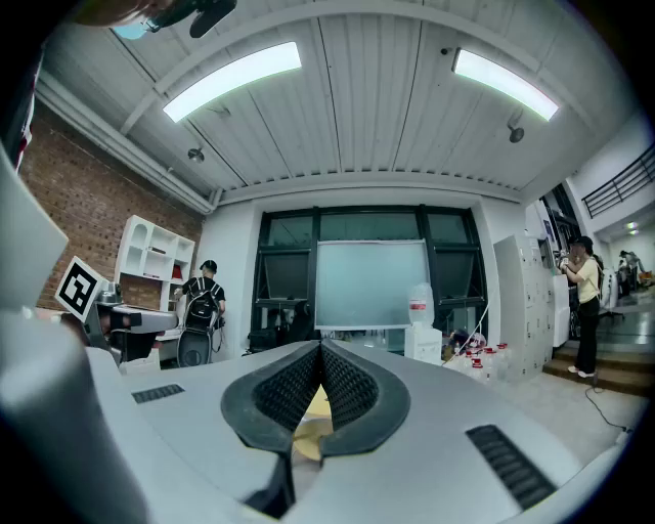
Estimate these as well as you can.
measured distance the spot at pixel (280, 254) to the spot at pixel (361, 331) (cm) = 161
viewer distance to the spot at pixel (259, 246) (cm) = 228
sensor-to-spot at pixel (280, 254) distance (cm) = 224
